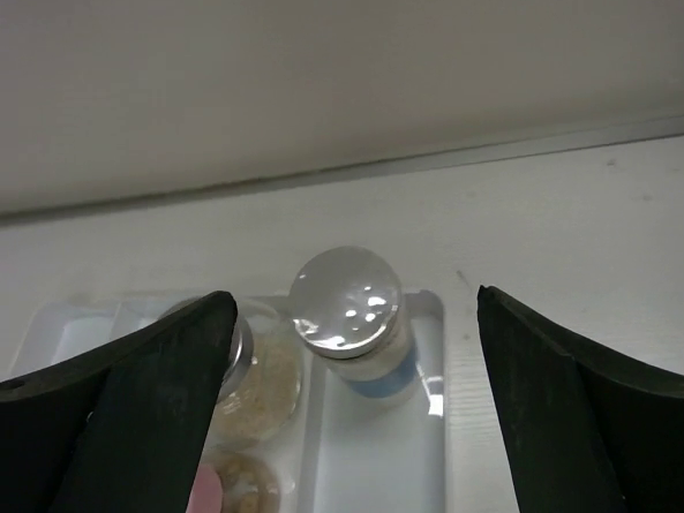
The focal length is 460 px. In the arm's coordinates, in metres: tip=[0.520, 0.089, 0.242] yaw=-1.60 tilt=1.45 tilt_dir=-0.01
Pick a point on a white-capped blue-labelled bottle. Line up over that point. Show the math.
White-capped blue-labelled bottle: pixel (347, 304)
Going straight down, the gripper lands at: (414, 426)
Offset right in the image ≈ -0.017 m
Offset up in the image ≈ 0.029 m
Image right, in the arm's axes = (cos(yaw), sin(yaw)) = (cos(-1.60), sin(-1.60)) = (-0.029, -1.000)
Image up, in the arm's axes = (-sin(yaw), cos(yaw)) = (1.000, -0.029)
Move = offset right × image right + offset up × image up = -0.017 × (-0.029, -1.000) + 0.029 × (1.000, -0.029) = (0.029, 0.016) m
Target = tip + move = (0.520, 0.089) + (0.029, 0.016) = (0.549, 0.105) m
Length of the move = √(0.029² + 0.016²) = 0.033 m
Already lined up (within 0.02 m)? 0.033 ≥ 0.02, so no
